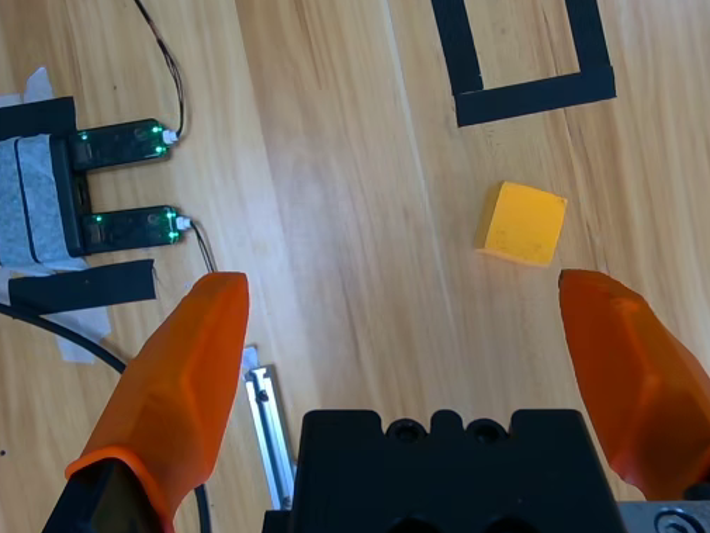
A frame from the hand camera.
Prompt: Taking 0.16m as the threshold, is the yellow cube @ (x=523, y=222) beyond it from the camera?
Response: yes

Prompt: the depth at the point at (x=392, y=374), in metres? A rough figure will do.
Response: 0.35m, roughly.

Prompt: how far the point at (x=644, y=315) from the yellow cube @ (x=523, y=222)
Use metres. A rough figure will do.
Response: roughly 0.19m

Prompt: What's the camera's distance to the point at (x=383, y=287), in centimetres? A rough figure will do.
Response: The point at (x=383, y=287) sits about 34cm away.

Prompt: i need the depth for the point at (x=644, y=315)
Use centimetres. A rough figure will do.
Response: The point at (x=644, y=315) sits about 11cm away.

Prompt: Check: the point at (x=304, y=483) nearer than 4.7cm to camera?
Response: no

